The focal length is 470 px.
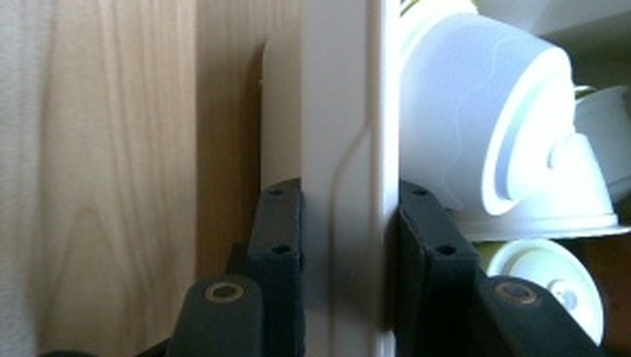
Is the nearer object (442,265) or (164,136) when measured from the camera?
(442,265)

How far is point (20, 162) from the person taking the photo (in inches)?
3.49

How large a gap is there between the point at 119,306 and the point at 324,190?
0.06m

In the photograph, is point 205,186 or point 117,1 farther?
point 205,186

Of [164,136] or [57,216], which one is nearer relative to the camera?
[57,216]

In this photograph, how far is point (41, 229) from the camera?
3.64 inches

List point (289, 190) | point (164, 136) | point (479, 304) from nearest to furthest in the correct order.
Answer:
point (479, 304)
point (289, 190)
point (164, 136)

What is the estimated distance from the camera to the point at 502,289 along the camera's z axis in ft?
0.23

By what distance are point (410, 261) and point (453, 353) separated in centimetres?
1.6

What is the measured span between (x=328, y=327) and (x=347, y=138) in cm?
3.6

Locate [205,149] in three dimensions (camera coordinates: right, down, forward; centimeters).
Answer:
(-3.2, -0.8, 13.4)

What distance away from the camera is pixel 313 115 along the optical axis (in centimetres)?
9.0

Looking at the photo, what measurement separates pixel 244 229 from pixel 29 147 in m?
0.07

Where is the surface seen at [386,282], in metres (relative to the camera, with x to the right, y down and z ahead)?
(0.013, 0.019, 0.084)

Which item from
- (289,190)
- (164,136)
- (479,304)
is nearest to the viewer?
(479,304)

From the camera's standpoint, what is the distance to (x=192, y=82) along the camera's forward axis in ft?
0.42

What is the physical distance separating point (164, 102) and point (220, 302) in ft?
0.23

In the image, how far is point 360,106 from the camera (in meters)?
0.08

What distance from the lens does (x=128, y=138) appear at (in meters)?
0.11

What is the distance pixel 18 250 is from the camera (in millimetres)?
88

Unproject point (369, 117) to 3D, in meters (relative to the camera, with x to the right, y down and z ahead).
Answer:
(0.009, -0.011, 0.083)

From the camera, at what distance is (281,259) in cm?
7.2
